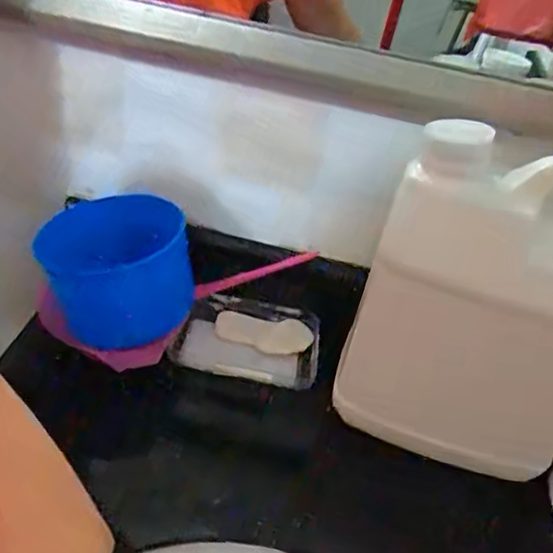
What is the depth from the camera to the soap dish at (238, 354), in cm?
48.4
